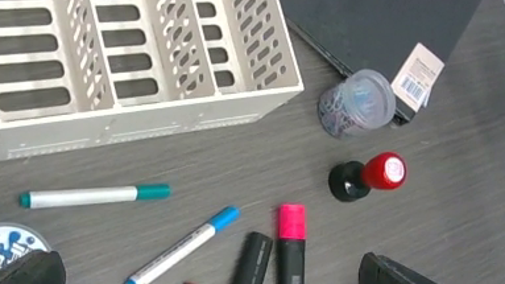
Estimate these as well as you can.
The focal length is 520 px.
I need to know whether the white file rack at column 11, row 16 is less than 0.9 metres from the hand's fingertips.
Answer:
yes
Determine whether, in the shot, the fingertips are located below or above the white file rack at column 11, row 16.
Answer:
below
